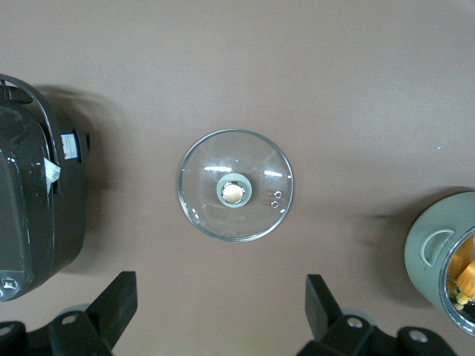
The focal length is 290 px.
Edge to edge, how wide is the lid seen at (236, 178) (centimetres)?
24.1 cm
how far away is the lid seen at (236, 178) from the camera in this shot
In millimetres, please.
565 mm
